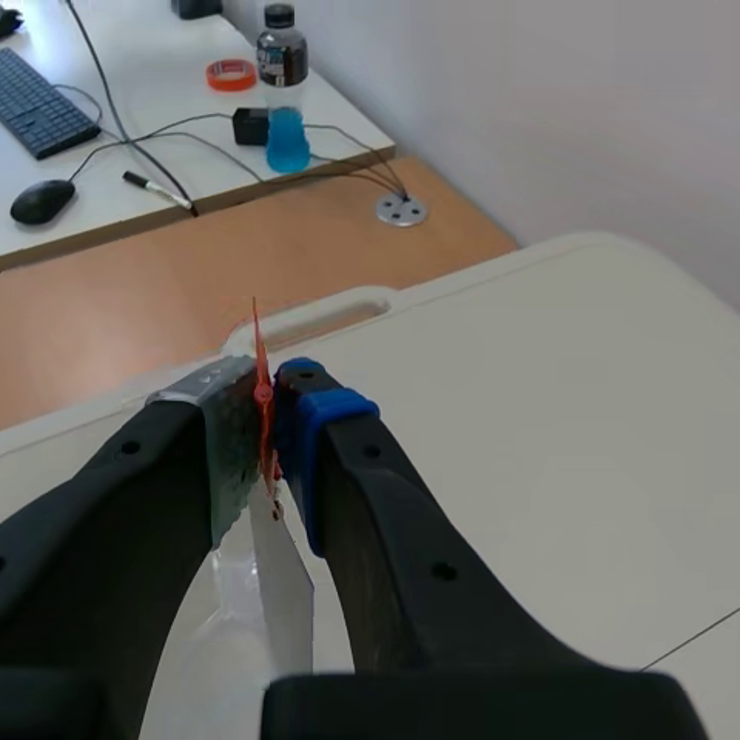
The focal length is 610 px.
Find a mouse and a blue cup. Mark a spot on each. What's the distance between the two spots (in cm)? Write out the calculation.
Mouse: at (43, 202), depth ≈ 84.9 cm
Blue cup: at (285, 142), depth ≈ 91.9 cm
Offset in the image plane ≈ 35.6 cm
Depth offset = 91.9 - 84.9 = 7.0 cm
Straight-line distance = √(offset in the image plane² + depth offset²) = √(35.6² + 7.0²) = 36.3 cm
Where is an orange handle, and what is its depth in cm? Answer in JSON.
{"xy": [261, 404], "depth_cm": 12.5}
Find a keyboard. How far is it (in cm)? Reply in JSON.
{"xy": [28, 96], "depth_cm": 106.8}
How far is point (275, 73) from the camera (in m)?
0.819
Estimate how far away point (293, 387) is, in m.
0.114
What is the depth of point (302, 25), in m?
1.178
